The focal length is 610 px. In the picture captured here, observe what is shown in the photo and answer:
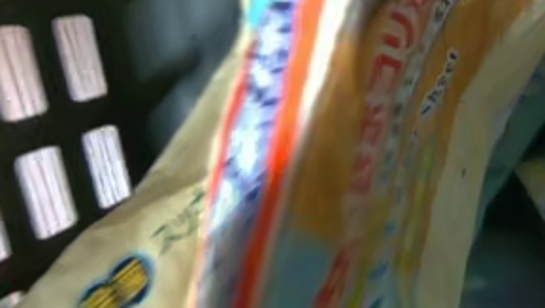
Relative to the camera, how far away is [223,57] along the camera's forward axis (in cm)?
20.7

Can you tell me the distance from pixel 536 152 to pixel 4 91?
0.143 meters

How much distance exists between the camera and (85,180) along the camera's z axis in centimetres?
20.2

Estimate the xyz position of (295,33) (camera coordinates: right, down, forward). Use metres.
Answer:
(0.003, -0.017, 0.085)

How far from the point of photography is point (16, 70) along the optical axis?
0.599 ft

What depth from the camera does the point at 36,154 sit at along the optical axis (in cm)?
18.8

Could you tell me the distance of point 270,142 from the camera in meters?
0.085

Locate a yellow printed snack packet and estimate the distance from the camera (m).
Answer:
[344, 119], 0.085 m

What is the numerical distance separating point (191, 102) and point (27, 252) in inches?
2.66

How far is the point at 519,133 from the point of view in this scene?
14.3cm

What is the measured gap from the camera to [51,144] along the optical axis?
0.192 m

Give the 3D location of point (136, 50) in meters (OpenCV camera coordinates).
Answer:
(-0.044, -0.035, 0.214)

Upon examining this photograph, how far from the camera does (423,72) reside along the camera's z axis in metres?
0.094
